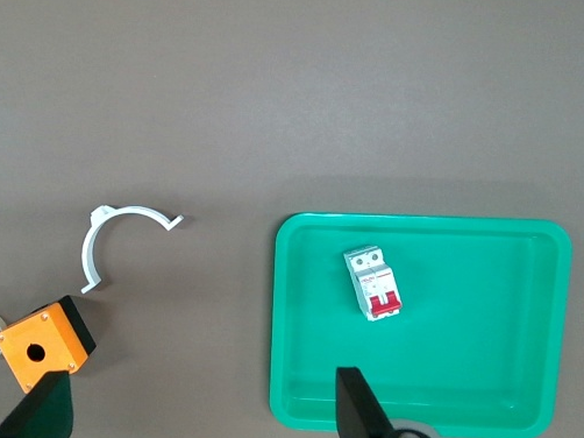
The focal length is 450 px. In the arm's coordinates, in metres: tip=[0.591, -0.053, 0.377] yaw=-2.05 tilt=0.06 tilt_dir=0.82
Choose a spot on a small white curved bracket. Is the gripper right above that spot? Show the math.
Small white curved bracket: pixel (102, 213)
Where the gripper would land: (241, 230)
Error right in the image ≈ -0.164 m
Error up in the image ≈ 0.023 m
Image right, in the arm's axes = (cos(yaw), sin(yaw)) = (cos(-2.05), sin(-2.05)) = (-0.461, -0.887)
Image up, in the arm's axes = (-sin(yaw), cos(yaw)) = (0.887, -0.461)
Move = error right · image right + error up · image up = -0.164 · (-0.461, -0.887) + 0.023 · (0.887, -0.461) = (0.096, 0.135) m
Target = tip + move = (0.591, -0.053) + (0.096, 0.135) = (0.687, 0.082) m
Distance to move = √(0.096² + 0.135²) = 0.166 m
Lined up (within 0.02 m)? 0.166 ≥ 0.02, so no
